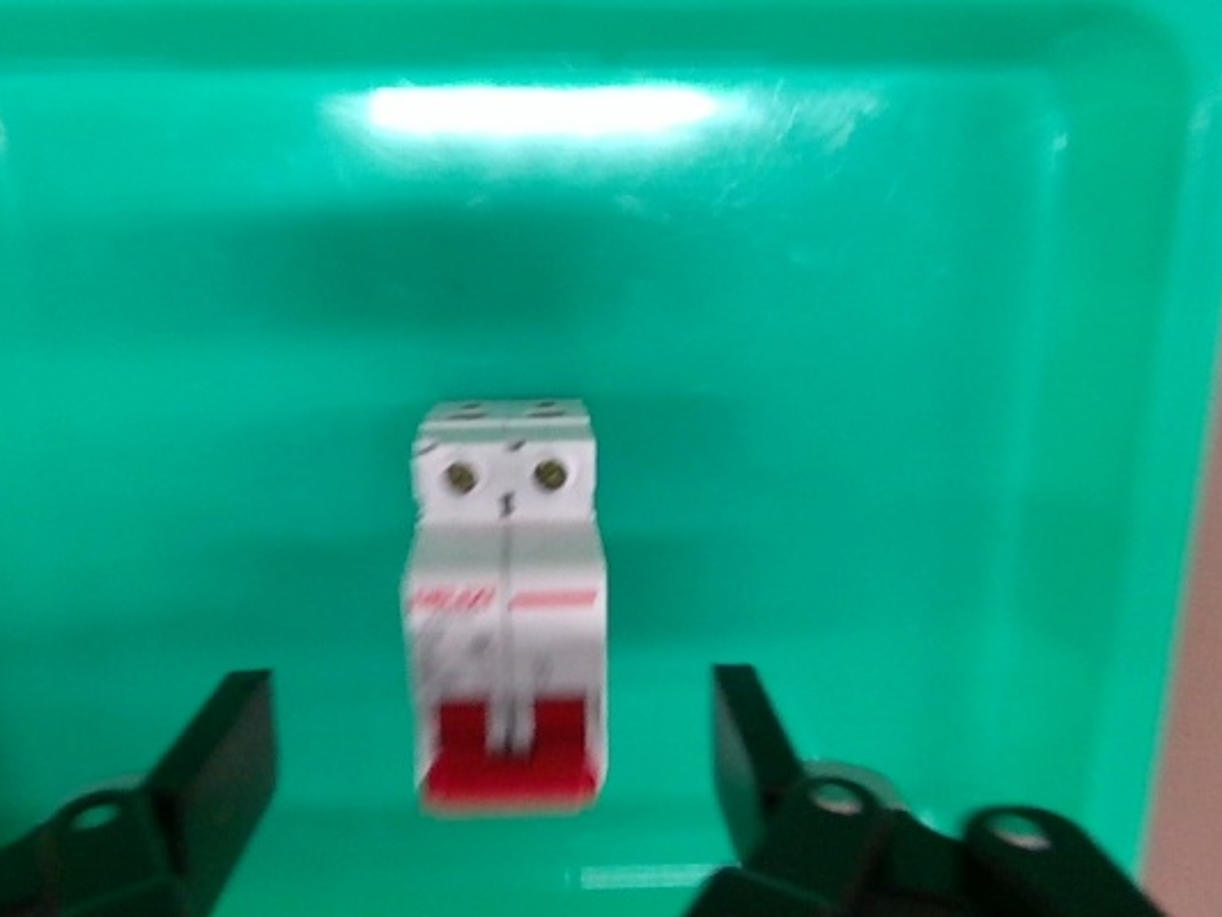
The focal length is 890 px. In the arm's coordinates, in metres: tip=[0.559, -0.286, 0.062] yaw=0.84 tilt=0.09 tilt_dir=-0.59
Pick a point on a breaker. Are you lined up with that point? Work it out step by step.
Breaker: at (504, 610)
Going straight down, the gripper lands at: (491, 695)
Offset right in the image ~ 0.003 m
Offset up in the image ~ 0.016 m
Image right, in the arm's axes = (cos(yaw), sin(yaw)) = (cos(0.84), sin(0.84)) = (0.667, 0.745)
Image up, in the arm's axes = (-sin(yaw), cos(yaw)) = (-0.745, 0.667)
Move = offset right * image right + offset up * image up = 0.003 * (0.667, 0.745) + 0.016 * (-0.745, 0.667) = (-0.010, 0.013) m
New position = tip + move = (0.559, -0.286) + (-0.010, 0.013) = (0.549, -0.273) m
Length of the move = sqrt((-0.010)**2 + 0.013**2) = 0.016 m
Lined up (within 0.02 m)? 0.016 < 0.02, so yes
